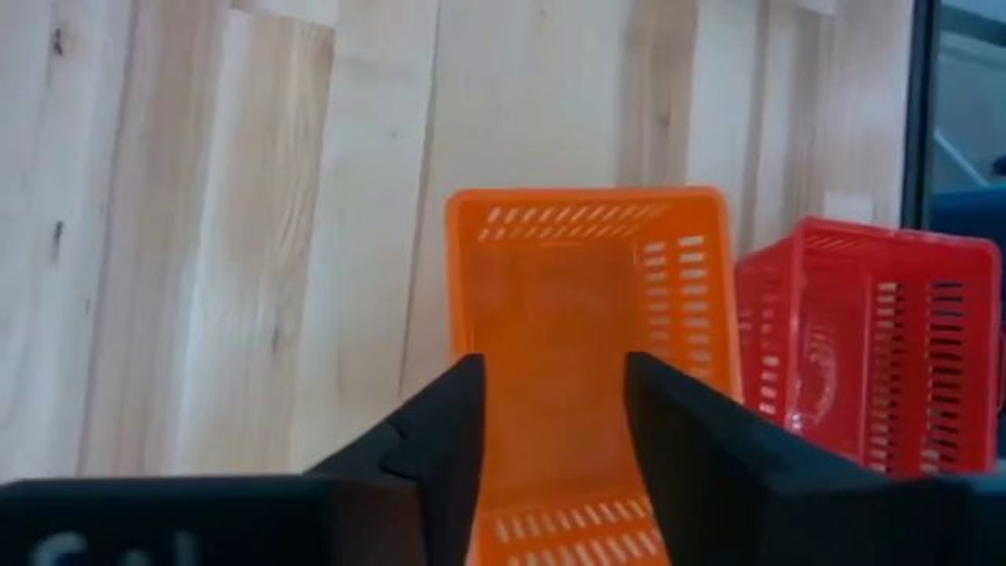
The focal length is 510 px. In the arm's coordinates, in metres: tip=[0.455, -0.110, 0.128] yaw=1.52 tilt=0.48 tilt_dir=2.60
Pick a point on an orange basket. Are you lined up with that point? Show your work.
Orange basket: pixel (591, 269)
Where the gripper would land: (463, 349)
Error right in the picture ≈ 0.063 m
Error up in the picture ≈ 0.038 m
Picture right, in the arm's axes = (cos(yaw), sin(yaw)) = (cos(1.52), sin(1.52)) = (0.051, 0.999)
Picture up, in the arm's axes = (-sin(yaw), cos(yaw)) = (-0.999, 0.051)
Move = error right * picture right + error up * picture up = 0.063 * (0.051, 0.999) + 0.038 * (-0.999, 0.051) = (-0.035, 0.065) m
New position = tip + move = (0.455, -0.110) + (-0.035, 0.065) = (0.420, -0.045) m
Distance to move = sqrt((-0.035)^2 + 0.065^2) = 0.074 m
Lined up (within 0.02 m)? 0.074 >= 0.02, so no
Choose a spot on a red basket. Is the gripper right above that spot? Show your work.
Red basket: pixel (868, 301)
Where the gripper would land: (463, 349)
Error right in the picture ≈ 0.229 m
Error up in the picture ≈ 0.024 m
Picture right, in the arm's axes = (cos(yaw), sin(yaw)) = (cos(1.52), sin(1.52)) = (0.051, 0.999)
Picture up, in the arm's axes = (-sin(yaw), cos(yaw)) = (-0.999, 0.051)
Move = error right * picture right + error up * picture up = 0.229 * (0.051, 0.999) + 0.024 * (-0.999, 0.051) = (-0.012, 0.230) m
New position = tip + move = (0.455, -0.110) + (-0.012, 0.230) = (0.443, 0.120) m
Distance to move = sqrt((-0.012)^2 + 0.230^2) = 0.230 m
Lined up (within 0.02 m)? 0.230 >= 0.02, so no
